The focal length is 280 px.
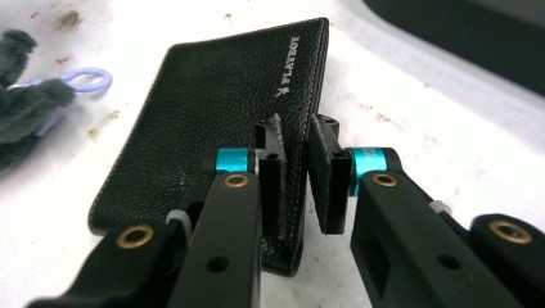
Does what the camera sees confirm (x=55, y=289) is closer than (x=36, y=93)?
Yes

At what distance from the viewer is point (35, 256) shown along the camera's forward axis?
139 mm

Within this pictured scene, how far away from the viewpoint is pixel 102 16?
0.238 metres

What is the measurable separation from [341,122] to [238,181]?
3.11 inches

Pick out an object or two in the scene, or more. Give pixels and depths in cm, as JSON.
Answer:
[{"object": "wallet", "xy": [212, 122], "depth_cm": 12.0}]

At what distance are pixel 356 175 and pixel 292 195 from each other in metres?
0.024

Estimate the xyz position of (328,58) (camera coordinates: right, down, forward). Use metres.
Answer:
(0.032, -0.054, 0.158)

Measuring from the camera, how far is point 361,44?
0.517 feet

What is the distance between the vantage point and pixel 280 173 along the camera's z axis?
0.078 metres

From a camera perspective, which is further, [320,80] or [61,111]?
[61,111]

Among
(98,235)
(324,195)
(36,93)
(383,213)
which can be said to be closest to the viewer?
(383,213)

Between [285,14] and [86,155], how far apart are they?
0.499 feet

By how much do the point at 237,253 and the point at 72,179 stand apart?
151 mm

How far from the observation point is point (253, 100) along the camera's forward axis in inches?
4.61

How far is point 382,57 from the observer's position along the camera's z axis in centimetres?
15.0

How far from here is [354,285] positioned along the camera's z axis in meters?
0.103

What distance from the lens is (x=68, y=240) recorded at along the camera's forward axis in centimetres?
13.9

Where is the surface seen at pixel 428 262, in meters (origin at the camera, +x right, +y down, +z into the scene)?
(0.027, 0.019, 0.049)
